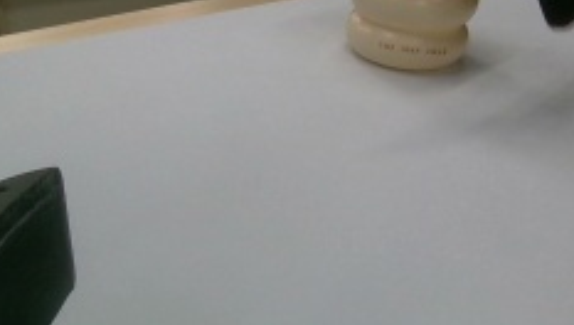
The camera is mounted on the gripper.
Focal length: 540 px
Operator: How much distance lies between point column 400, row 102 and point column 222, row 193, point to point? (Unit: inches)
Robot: 6.5 inches
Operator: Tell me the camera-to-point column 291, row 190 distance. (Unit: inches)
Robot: 11.4 inches
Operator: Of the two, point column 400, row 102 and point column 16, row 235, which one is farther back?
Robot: Point column 400, row 102
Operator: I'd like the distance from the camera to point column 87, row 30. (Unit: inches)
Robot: 20.1 inches
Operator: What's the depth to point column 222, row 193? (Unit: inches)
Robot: 11.2 inches
